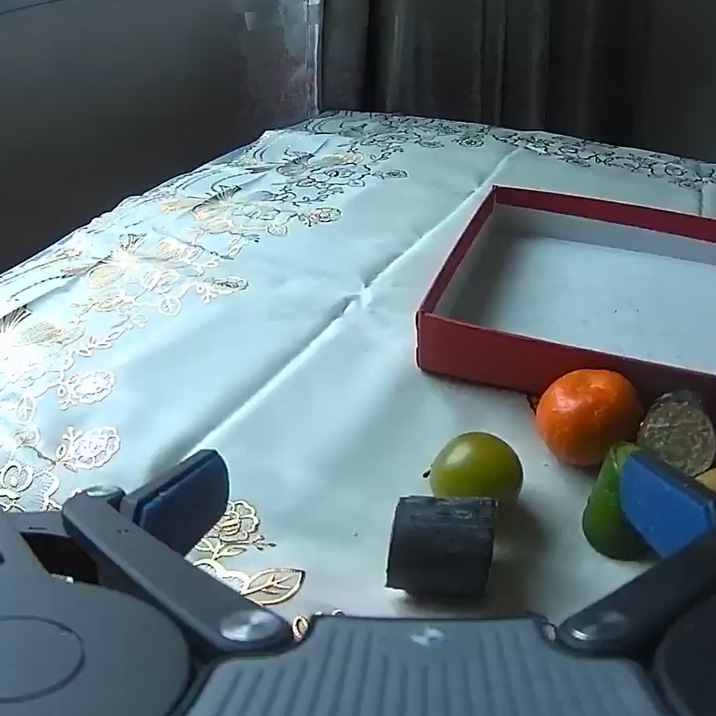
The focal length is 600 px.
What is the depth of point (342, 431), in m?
0.265
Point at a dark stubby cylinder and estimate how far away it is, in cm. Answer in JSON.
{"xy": [444, 541], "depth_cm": 17.8}
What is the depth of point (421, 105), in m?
0.882
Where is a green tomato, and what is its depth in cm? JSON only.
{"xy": [475, 465], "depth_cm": 21.4}
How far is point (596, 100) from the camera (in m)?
1.269
